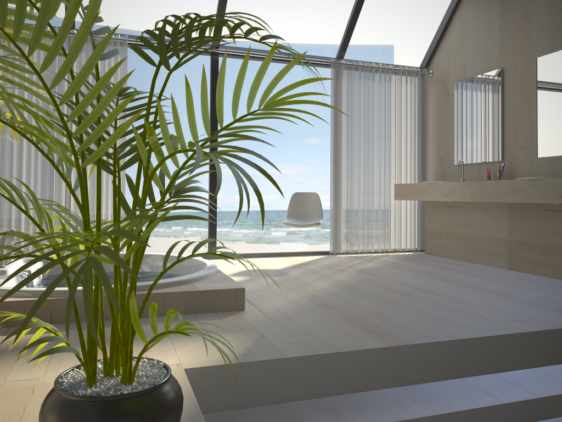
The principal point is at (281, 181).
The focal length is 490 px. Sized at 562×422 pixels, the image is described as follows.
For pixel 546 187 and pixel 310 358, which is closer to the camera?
pixel 310 358

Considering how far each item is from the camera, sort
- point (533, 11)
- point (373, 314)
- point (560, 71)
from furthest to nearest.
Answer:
1. point (533, 11)
2. point (560, 71)
3. point (373, 314)

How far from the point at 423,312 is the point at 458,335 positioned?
1.41 ft

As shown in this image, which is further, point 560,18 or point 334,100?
point 334,100

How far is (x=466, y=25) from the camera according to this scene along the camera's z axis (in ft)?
16.6

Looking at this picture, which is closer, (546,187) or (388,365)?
(388,365)

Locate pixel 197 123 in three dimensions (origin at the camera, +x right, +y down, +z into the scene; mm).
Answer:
(-2580, -1795, 15074)

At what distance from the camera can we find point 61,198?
4269mm

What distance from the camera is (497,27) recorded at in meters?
4.64

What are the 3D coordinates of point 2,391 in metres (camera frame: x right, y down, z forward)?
(-0.89, 0.67, 1.56)

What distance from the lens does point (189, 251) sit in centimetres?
1491

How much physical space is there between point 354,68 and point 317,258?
2.09 meters

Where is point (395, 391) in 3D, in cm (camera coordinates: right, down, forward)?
(48, 87, 202)

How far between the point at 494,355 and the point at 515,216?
230 centimetres

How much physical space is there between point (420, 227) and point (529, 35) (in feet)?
7.38

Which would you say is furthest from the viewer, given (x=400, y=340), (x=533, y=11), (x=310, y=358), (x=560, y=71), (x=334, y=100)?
(x=334, y=100)

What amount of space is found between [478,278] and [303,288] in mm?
1490

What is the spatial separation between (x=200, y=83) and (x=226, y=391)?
14040mm

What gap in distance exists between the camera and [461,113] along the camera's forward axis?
199 inches

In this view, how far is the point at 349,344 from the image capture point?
82.0 inches

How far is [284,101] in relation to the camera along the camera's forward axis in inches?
41.6

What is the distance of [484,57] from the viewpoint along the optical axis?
189 inches

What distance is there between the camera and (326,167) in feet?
51.1
